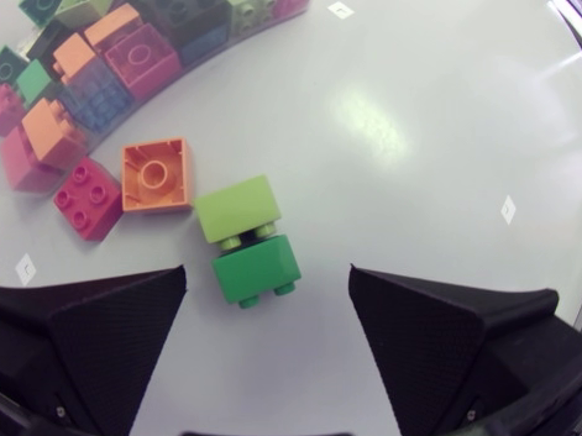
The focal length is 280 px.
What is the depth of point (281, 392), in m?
0.129
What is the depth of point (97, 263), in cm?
13.3
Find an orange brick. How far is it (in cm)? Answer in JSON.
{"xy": [156, 176], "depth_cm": 12.6}
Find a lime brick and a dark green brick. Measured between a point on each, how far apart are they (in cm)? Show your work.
Lime brick: pixel (239, 206), depth ≈ 11.1 cm
Dark green brick: pixel (257, 268), depth ≈ 10.8 cm
Gap across the image ≈ 2.5 cm
Depth gap = 11.1 - 10.8 = 0.3 cm
Distance = √(gap across the image² + depth gap²) = √(2.5² + 0.3²) = 2.5 cm
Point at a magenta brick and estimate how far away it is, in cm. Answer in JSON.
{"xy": [88, 197], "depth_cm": 11.9}
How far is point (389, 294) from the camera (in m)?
0.074
